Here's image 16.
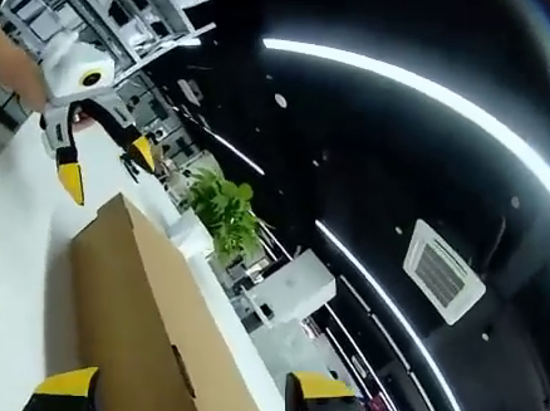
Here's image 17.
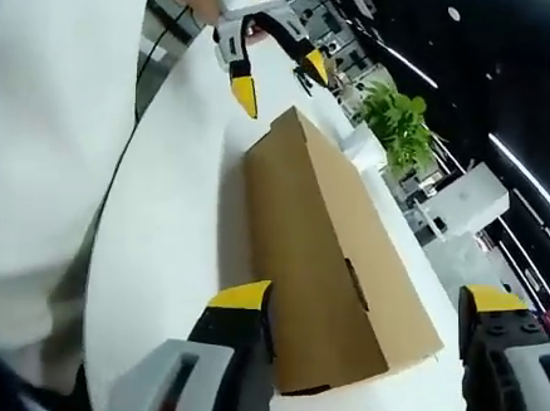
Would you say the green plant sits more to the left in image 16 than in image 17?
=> yes
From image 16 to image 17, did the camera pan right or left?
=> left
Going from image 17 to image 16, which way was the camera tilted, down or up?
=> up
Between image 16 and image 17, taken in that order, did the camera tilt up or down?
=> down
